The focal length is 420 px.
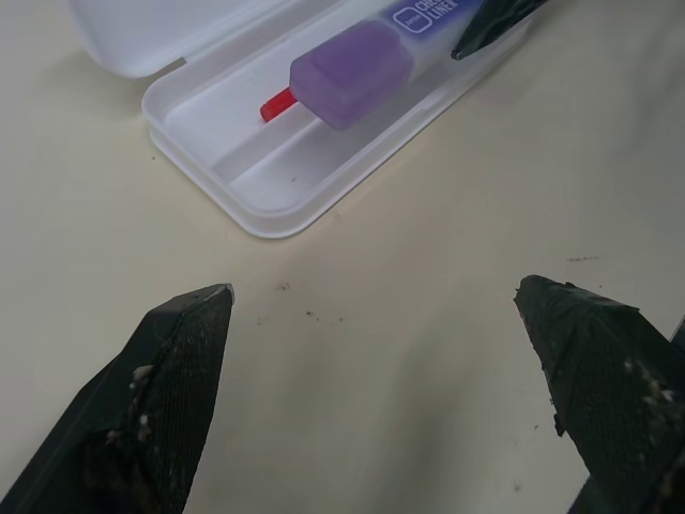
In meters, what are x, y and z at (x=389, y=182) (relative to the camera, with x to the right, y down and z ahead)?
(0.019, -0.032, 0.176)

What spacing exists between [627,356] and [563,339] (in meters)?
0.017

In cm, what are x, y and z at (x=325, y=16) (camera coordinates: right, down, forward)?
(-0.9, -12.4, 21.4)

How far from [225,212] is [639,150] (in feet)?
0.626

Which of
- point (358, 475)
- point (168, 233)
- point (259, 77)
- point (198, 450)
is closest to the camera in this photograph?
point (198, 450)

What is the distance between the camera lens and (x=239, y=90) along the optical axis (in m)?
0.189

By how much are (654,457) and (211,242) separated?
140mm

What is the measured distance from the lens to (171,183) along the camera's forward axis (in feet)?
0.546

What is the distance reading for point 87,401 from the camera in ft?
0.199

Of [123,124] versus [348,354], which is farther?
[123,124]

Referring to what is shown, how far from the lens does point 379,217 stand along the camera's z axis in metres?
0.169

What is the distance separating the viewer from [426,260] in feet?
0.531

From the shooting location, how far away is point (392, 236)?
16.6cm

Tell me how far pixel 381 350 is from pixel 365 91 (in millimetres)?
93

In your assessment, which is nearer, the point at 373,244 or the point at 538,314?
the point at 538,314

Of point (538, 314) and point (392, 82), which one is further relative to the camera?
point (392, 82)

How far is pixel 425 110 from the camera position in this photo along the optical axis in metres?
0.186

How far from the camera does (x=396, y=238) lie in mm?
165

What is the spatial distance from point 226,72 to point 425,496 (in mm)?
189

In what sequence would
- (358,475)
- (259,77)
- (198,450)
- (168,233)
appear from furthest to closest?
1. (259,77)
2. (168,233)
3. (358,475)
4. (198,450)

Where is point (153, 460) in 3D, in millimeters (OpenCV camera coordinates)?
(-28, 30, 62)

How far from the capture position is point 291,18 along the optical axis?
0.208 meters

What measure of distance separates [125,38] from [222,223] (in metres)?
0.081
